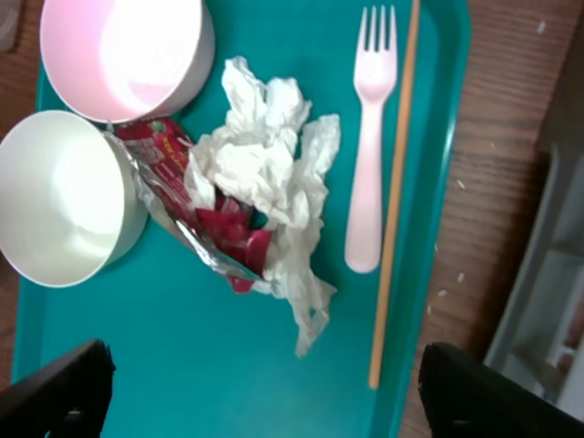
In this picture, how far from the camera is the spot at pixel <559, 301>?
6.8 in
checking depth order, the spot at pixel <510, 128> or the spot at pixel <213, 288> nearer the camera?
the spot at pixel <510, 128>
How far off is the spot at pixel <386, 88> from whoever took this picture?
9.6 in
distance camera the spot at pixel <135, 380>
11.9 in
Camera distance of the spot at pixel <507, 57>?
9.3 in
